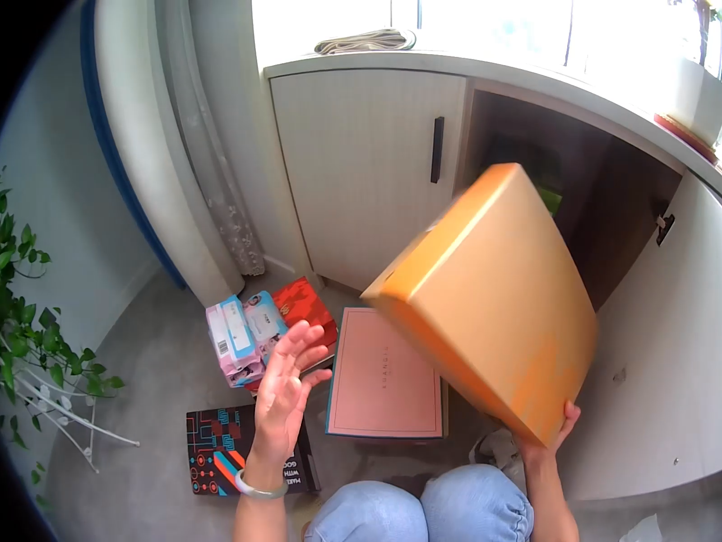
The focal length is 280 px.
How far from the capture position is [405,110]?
402mm

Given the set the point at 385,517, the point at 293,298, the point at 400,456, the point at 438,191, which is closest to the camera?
the point at 385,517

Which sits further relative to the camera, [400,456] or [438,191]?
[400,456]

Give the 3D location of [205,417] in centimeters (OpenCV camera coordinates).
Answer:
(-41.6, 36.3, 56.4)

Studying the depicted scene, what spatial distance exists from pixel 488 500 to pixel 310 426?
1.776 feet

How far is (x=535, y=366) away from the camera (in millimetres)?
264

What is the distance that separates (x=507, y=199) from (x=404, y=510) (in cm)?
36.7

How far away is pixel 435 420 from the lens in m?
0.430

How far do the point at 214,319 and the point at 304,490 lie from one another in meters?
0.435

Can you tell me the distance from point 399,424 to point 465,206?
382mm

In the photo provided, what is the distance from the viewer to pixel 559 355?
0.280 meters

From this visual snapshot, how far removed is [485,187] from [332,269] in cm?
57.0

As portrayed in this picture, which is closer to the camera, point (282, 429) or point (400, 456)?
point (282, 429)

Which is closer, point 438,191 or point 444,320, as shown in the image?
point 444,320

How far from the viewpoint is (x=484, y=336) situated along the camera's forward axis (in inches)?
9.55

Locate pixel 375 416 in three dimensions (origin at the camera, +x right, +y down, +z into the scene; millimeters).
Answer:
(20, 259, 450)

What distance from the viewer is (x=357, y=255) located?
69.9 centimetres

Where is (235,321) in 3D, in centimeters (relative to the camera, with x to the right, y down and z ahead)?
(-28.6, 10.8, 57.4)

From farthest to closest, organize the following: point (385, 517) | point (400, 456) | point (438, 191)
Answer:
point (400, 456)
point (438, 191)
point (385, 517)

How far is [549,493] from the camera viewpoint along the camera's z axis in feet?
0.800

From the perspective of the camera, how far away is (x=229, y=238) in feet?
2.734

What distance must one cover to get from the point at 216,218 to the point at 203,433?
614mm

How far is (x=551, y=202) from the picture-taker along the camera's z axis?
0.557 meters
